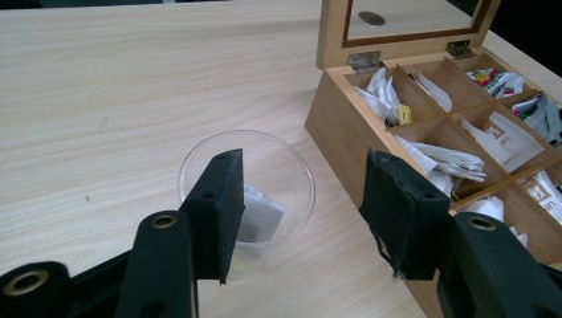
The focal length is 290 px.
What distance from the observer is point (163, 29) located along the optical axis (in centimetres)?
37.9

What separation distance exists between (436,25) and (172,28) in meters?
0.323

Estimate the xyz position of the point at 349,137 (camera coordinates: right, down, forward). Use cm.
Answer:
(5.9, -1.9, 24.7)

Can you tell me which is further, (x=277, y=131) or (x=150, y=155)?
(x=277, y=131)

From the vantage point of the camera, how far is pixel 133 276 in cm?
5.3

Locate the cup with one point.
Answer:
(245, 195)

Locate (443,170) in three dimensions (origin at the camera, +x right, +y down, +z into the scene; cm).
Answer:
(12.2, 0.8, 21.6)

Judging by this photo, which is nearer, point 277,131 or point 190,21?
point 277,131

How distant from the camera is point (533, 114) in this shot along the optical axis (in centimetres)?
27.7

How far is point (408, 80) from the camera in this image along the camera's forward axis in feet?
0.892

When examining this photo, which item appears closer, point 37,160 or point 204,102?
point 37,160

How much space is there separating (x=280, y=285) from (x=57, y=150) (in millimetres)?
219

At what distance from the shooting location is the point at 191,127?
28.5cm

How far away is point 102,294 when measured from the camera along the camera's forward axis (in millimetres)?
61

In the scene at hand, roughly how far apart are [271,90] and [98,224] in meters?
0.220

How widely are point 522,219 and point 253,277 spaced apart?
0.661ft

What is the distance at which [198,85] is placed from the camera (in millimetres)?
325

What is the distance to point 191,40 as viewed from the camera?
0.375 m
